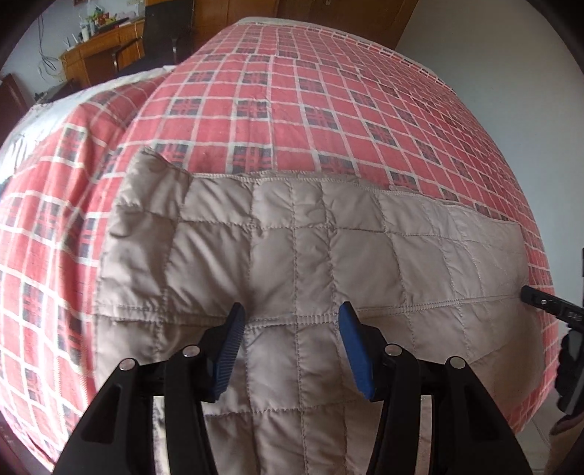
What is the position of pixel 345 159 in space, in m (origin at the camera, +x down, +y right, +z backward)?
(-0.092, 0.062, -0.252)

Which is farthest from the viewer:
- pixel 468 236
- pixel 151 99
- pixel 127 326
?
pixel 151 99

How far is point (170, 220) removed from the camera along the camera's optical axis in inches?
5.06

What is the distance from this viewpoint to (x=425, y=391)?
0.190 feet

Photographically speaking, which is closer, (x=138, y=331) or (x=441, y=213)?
(x=138, y=331)

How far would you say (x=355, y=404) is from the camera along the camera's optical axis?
0.104 m

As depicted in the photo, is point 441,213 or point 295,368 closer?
point 295,368

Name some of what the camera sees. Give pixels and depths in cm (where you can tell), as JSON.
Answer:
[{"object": "beige quilted garment", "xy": [299, 251], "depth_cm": 14.9}, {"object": "dark chair", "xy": [157, 29]}, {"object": "wooden desk", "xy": [94, 54]}, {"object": "red plaid blanket", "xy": [328, 92], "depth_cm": 32.4}]

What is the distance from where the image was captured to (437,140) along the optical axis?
13.43 inches

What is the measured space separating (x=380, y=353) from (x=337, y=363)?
5.3 cm

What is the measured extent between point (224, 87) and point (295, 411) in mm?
391

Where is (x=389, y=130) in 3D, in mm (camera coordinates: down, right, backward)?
(-169, 152, -306)

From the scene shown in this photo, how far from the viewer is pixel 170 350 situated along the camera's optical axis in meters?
0.091

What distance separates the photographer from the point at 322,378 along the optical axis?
0.111 meters

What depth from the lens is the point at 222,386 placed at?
0.226ft

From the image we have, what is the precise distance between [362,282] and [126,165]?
0.866 feet

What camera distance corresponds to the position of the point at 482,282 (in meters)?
0.167

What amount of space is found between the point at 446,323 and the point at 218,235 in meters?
0.182
